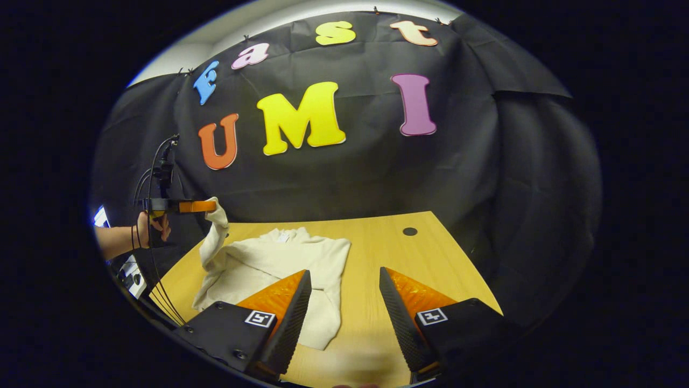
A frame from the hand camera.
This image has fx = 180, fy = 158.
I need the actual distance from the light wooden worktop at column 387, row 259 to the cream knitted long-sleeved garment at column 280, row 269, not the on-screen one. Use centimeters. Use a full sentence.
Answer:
The distance separating the light wooden worktop at column 387, row 259 and the cream knitted long-sleeved garment at column 280, row 269 is roughly 32.8 cm.
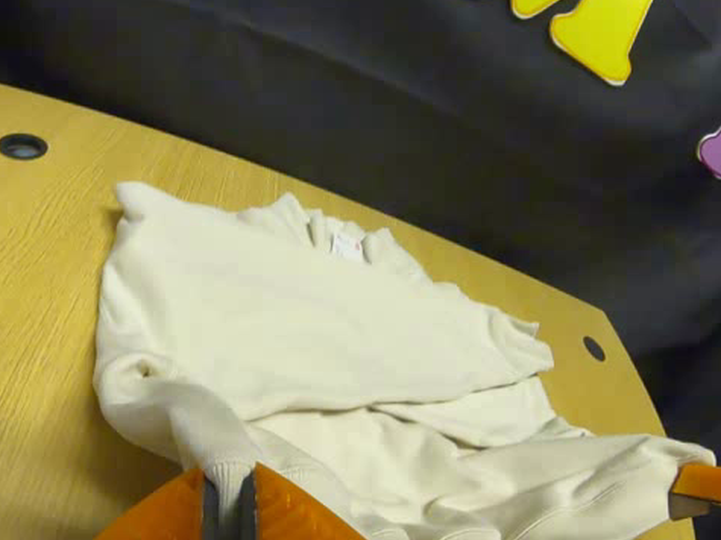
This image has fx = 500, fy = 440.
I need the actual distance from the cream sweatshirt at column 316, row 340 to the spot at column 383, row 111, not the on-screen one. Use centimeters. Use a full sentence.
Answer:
The distance separating the cream sweatshirt at column 316, row 340 and the spot at column 383, row 111 is roughly 35.2 cm.
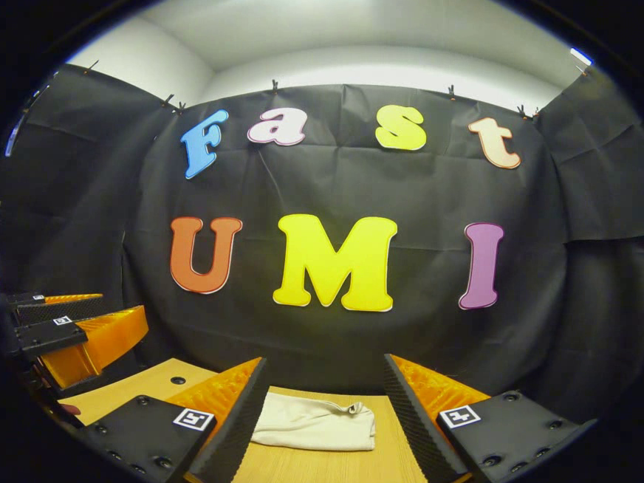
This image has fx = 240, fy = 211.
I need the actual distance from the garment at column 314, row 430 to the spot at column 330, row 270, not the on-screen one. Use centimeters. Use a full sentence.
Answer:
The distance separating the garment at column 314, row 430 and the spot at column 330, row 270 is roughly 51.2 cm.
